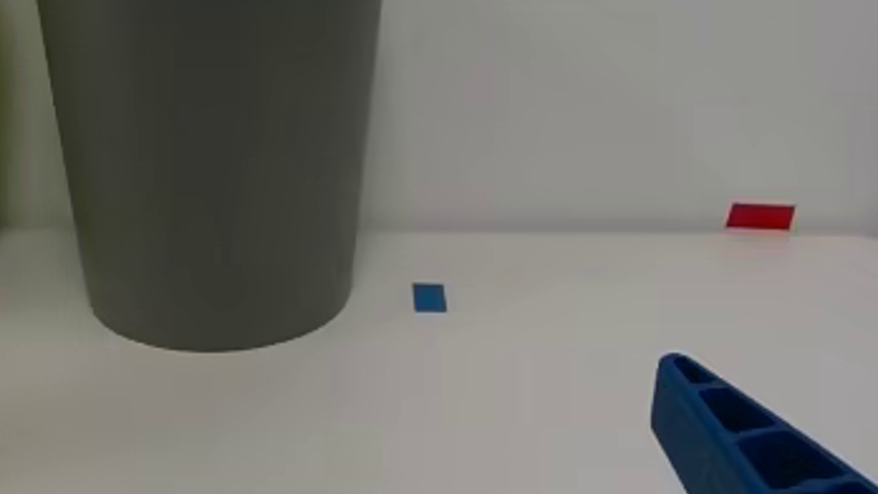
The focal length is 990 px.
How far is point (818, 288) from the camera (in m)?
0.605
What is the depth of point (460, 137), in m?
0.683
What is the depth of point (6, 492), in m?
0.416
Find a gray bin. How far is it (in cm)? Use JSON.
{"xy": [213, 109], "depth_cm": 48.4}
